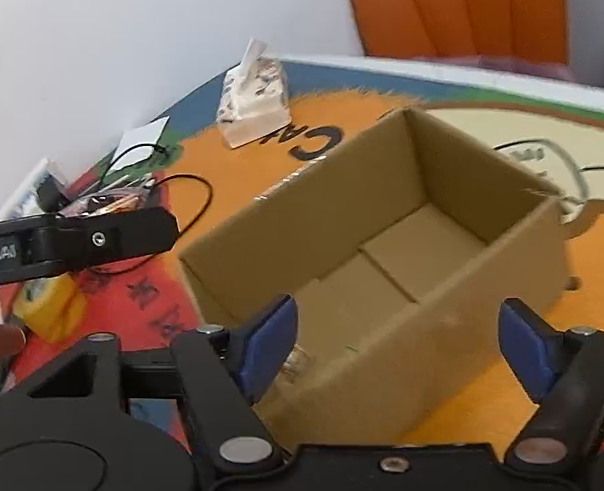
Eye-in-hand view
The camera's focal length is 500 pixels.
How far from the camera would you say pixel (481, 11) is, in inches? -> 37.9 inches
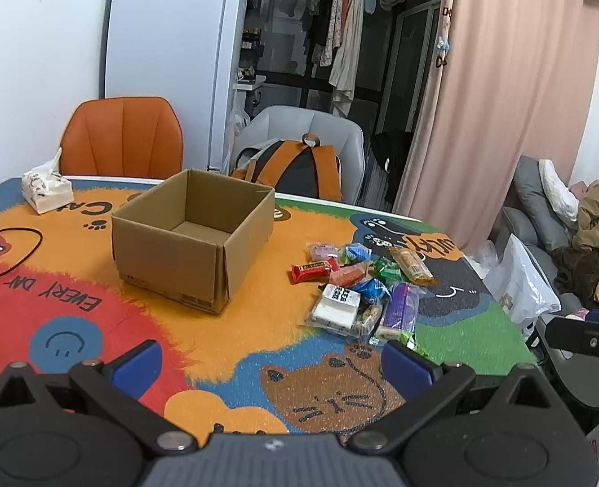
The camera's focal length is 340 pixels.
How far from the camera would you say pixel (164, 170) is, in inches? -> 46.3 inches
